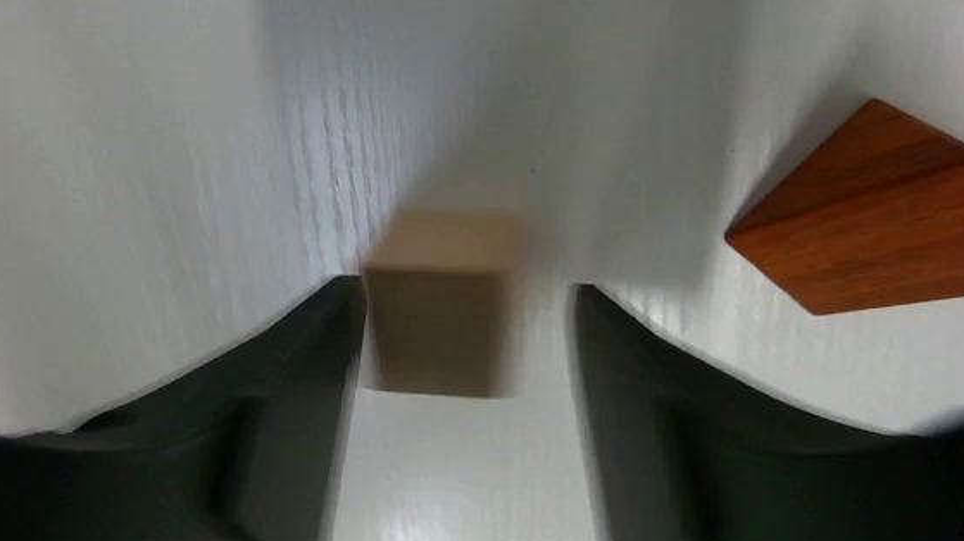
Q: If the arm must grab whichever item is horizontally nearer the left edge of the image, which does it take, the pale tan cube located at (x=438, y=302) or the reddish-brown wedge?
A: the pale tan cube
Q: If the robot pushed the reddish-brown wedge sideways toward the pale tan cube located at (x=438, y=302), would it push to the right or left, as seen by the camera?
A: left
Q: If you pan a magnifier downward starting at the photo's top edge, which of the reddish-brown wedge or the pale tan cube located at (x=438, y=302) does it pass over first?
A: the reddish-brown wedge
